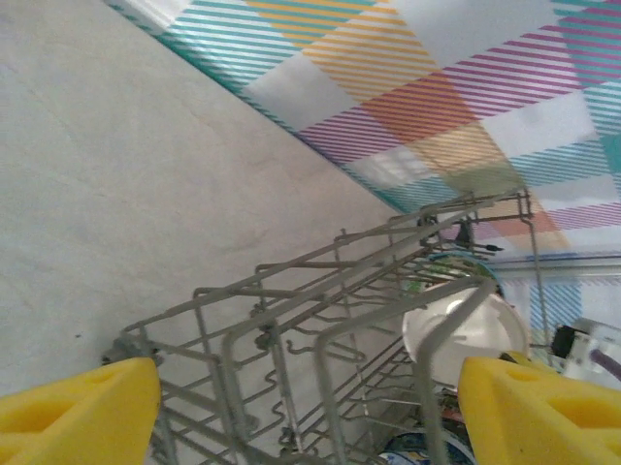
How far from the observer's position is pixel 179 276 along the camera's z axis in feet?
1.02

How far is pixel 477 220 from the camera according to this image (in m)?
0.54

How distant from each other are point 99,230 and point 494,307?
1.158 feet

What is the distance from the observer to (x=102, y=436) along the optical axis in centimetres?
6.9

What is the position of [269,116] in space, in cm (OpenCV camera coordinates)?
(-4.0, -13.1, 42.7)

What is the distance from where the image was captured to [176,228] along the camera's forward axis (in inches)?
12.36

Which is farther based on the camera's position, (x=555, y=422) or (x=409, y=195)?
(x=409, y=195)

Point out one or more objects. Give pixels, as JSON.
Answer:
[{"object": "rack wires", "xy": [291, 320]}]

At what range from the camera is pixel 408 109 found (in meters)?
0.39

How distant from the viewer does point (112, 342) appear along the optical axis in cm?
26.9

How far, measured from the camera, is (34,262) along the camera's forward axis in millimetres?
242

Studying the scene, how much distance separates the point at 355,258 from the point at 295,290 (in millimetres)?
111

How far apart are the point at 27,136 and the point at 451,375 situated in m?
0.42

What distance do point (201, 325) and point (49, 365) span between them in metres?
0.11

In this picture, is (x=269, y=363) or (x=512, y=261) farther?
(x=512, y=261)

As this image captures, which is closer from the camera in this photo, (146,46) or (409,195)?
(146,46)

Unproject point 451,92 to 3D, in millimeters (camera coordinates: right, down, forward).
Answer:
(137, -132, 354)

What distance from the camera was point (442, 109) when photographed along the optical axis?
378mm
